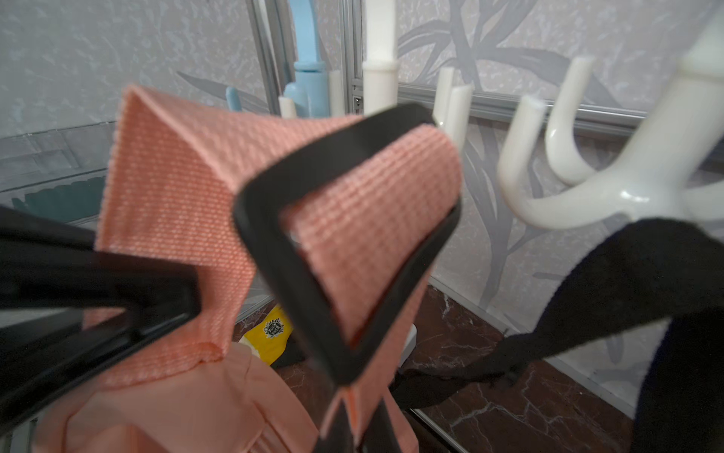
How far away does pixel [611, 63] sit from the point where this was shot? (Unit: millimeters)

300

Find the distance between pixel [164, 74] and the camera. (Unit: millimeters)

378

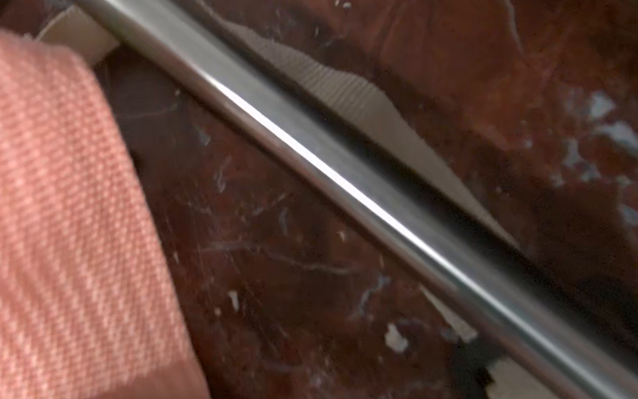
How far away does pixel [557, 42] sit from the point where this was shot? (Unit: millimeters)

133

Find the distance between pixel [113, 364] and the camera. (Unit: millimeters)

86

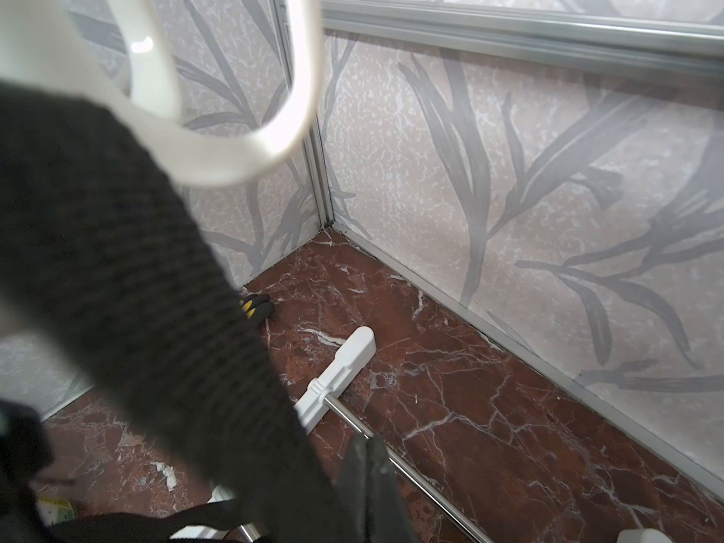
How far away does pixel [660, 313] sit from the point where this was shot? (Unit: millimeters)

337

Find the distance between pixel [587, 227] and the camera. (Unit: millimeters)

348

